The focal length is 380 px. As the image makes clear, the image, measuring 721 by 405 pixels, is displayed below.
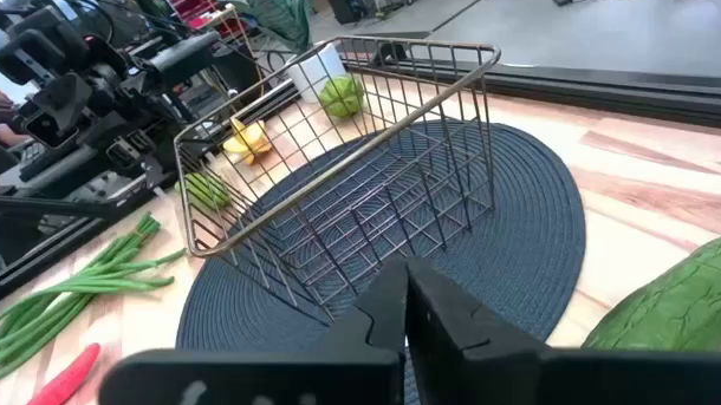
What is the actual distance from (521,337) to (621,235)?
0.757 ft

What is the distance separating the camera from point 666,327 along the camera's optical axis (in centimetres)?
16.2

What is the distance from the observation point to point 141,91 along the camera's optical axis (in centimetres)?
63.1

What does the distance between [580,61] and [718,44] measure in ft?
1.813

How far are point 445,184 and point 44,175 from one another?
40.63 inches

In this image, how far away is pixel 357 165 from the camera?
0.447 metres

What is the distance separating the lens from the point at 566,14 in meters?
2.568

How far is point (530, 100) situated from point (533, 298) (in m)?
0.246

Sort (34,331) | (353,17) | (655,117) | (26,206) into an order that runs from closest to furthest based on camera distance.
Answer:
(655,117) → (34,331) → (26,206) → (353,17)

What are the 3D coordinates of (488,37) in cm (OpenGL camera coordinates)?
(95.7, 123.2, -283.2)

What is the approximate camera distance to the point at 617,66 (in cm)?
188.0

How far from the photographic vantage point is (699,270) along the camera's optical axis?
0.174m

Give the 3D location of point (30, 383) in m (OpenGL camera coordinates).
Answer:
(-0.341, -0.187, -0.395)

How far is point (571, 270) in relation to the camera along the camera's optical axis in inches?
9.41

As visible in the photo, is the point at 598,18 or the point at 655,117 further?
the point at 598,18

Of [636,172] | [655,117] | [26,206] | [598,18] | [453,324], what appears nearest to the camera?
[453,324]

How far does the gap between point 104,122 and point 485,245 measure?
1.744ft

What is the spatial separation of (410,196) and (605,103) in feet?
0.632

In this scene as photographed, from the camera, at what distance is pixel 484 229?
0.970 ft

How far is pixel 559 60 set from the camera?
216.4 centimetres

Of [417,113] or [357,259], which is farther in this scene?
[357,259]

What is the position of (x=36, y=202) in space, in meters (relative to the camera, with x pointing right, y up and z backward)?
(-0.530, 0.000, -0.627)

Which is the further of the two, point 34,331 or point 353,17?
point 353,17
